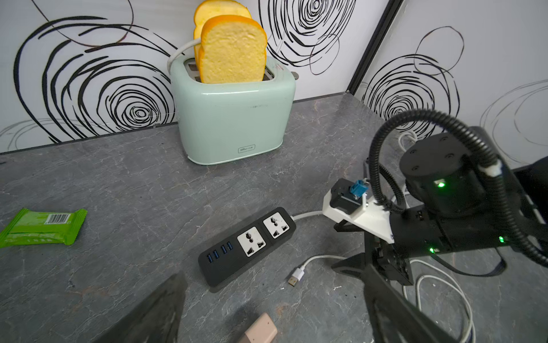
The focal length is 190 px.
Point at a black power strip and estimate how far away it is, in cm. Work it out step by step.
Position in the image: (240, 250)
Endpoints: (204, 276), (288, 214)
Size in the image = √((288 − 204)² + (276 − 214)²) = 104 px
True size ≈ 15.5 cm
Depth = focal length × true size ÷ size in the image = 190 × 15.5 ÷ 104 = 28.3 cm
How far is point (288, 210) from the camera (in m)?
0.38
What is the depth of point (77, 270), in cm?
25.7
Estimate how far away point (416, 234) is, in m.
0.23
